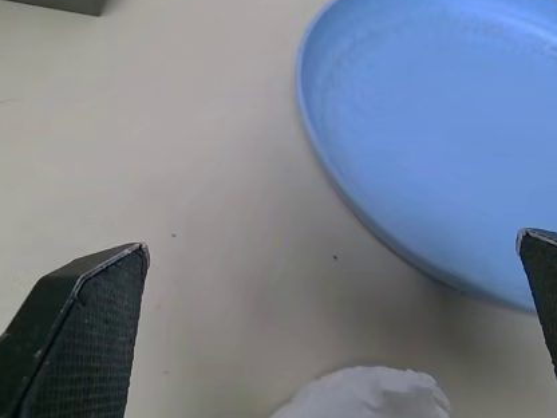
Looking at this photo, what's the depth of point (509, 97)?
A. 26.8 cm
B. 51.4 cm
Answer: A
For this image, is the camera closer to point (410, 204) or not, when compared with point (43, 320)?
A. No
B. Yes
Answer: A
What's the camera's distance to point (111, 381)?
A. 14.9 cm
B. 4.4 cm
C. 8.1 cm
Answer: C
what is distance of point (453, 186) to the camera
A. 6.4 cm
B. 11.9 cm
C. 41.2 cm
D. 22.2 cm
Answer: D
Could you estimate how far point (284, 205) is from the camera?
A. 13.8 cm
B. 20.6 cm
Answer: B
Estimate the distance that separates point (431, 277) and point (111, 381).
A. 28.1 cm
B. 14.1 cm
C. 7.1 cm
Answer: B
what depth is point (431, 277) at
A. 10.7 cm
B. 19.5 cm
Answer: B
